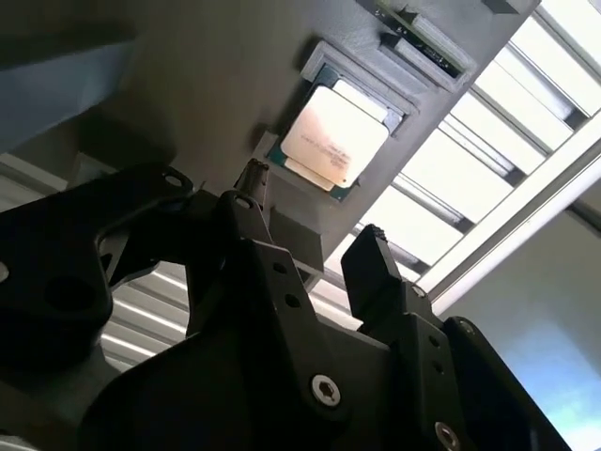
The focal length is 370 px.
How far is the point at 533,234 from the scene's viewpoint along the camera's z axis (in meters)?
0.233

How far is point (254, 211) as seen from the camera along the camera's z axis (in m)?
0.109

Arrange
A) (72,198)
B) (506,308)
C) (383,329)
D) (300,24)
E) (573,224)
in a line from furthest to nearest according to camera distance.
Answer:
(506,308) → (573,224) → (300,24) → (383,329) → (72,198)

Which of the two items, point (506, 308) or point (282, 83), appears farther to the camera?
point (506, 308)

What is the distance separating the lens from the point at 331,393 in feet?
0.207

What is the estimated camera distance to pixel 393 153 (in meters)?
0.196

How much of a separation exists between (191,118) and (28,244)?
13.5 cm

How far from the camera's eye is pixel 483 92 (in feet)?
0.622

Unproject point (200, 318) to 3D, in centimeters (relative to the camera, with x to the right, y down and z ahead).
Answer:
(-2.5, 2.4, 9.4)

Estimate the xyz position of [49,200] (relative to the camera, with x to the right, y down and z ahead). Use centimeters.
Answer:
(-5.2, -0.5, 7.7)

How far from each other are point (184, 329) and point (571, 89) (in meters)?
0.283

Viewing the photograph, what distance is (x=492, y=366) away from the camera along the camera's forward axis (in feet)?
0.320

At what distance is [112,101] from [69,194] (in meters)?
0.122

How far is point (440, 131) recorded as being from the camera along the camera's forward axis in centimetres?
20.0

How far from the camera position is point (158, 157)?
19.8 cm

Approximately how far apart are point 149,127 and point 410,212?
15.5 cm

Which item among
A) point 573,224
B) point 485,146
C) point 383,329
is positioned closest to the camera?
point 383,329

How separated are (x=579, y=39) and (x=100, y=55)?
215 millimetres

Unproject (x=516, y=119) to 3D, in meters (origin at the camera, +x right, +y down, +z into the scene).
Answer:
(0.116, -0.056, 0.197)

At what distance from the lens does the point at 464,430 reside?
2.75 inches

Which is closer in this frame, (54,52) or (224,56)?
(54,52)

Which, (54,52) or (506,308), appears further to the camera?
(506,308)

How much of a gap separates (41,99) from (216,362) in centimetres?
10.0
